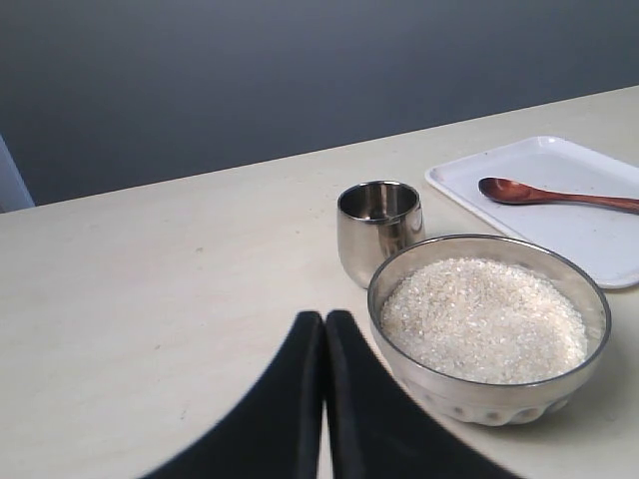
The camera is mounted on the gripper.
To be level with the tray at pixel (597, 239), the gripper must still advance 33 centimeters.
The lateral move that lines the hand up with the tray is 26 centimeters right.
